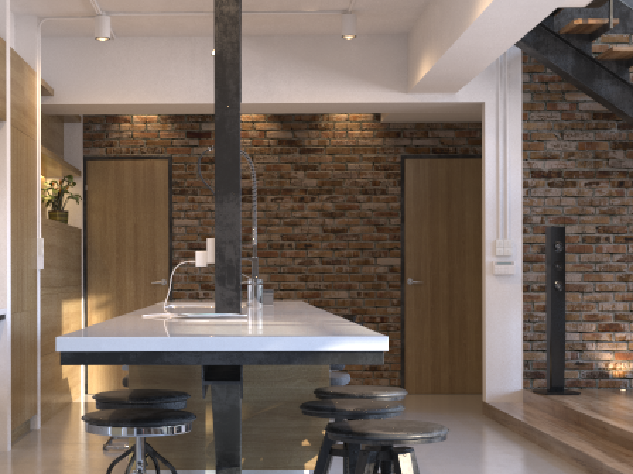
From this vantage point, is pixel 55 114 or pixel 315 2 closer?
pixel 315 2

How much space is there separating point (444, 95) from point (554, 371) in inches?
86.9

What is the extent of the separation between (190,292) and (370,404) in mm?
7083

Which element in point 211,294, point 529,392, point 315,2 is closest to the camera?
point 315,2

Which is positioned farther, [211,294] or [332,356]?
[211,294]

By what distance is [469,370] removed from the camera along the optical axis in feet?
36.9

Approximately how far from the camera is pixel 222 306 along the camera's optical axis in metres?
4.76

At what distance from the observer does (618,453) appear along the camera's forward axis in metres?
6.81

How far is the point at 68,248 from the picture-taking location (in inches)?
398

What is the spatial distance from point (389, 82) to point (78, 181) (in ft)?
10.2

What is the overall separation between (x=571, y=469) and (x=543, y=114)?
136 inches

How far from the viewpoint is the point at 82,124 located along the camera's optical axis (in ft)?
36.4

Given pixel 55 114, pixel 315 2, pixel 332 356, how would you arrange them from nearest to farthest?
pixel 332 356 < pixel 315 2 < pixel 55 114

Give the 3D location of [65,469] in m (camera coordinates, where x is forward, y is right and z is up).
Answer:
(6.75, -1.37, -1.27)

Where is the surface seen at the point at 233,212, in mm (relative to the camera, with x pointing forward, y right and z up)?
(4774, -317, 94)

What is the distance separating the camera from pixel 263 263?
11.2 metres

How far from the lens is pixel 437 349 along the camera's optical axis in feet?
36.9

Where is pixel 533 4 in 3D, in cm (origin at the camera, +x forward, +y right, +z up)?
(647, 109, 117)

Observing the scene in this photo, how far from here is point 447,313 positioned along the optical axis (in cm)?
1126

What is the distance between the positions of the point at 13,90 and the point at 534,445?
391cm

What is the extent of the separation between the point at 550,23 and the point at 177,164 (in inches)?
144

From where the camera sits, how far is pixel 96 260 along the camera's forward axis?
36.3 ft

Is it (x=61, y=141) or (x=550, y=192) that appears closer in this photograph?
(x=550, y=192)
